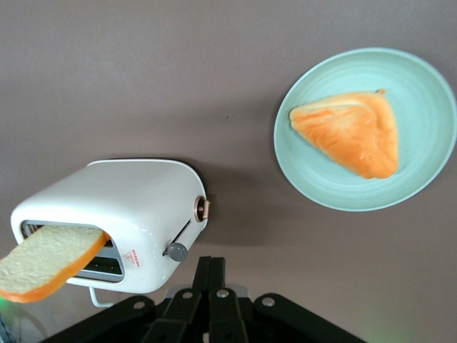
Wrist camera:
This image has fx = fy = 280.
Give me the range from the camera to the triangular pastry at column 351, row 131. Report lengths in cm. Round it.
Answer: 31
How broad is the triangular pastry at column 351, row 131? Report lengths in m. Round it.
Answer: 0.10
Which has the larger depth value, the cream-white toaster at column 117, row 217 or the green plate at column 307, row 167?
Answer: green plate
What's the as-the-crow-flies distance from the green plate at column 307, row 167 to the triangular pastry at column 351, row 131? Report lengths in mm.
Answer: 86
